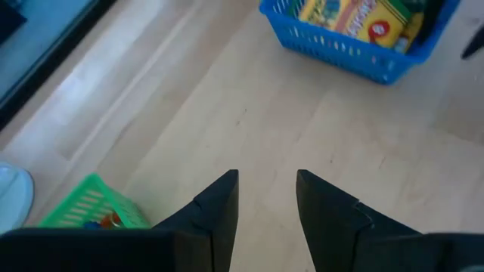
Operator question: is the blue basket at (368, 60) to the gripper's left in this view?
No
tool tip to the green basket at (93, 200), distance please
19.3 centimeters away.
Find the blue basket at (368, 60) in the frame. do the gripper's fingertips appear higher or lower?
In the frame, the gripper's fingertips appear lower than the blue basket at (368, 60).
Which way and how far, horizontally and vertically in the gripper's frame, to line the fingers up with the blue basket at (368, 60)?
Shift 10.0 centimeters right and 4.7 centimeters up.
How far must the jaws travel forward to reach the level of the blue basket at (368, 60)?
Around 13.1 centimeters to go.
